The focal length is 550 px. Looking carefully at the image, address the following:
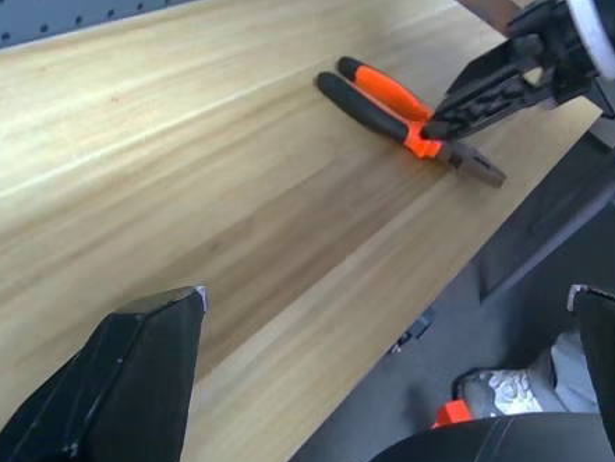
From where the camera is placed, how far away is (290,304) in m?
0.292

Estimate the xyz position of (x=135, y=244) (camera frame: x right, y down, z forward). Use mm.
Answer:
(-88, 8, 289)

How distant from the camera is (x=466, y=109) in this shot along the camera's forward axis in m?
0.351

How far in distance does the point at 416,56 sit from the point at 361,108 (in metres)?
0.132

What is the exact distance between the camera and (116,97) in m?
0.352

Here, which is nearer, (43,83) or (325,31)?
(43,83)

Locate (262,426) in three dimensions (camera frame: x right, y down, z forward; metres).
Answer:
(-0.020, 0.090, 0.248)

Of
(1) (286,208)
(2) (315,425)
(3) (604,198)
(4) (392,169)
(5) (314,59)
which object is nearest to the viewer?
(2) (315,425)

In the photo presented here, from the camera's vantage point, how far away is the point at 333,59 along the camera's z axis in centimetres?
45.3

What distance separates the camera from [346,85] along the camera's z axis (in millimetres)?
410

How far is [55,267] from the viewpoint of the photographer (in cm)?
26.8

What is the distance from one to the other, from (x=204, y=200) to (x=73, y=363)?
0.252 metres

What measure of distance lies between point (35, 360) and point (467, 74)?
28.8 centimetres

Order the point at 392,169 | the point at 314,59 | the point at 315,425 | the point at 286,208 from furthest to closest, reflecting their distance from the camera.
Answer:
the point at 314,59 → the point at 392,169 → the point at 286,208 → the point at 315,425

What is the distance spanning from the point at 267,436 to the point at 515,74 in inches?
9.53

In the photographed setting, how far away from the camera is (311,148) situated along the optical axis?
0.376m

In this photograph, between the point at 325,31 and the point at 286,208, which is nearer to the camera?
the point at 286,208

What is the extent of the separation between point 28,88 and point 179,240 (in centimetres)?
13.6

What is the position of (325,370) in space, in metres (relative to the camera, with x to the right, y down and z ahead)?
(0.009, 0.071, 0.274)

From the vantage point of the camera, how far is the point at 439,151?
0.397m

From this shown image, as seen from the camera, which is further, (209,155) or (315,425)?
(209,155)

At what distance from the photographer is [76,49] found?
369mm

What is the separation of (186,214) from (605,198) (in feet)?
2.673
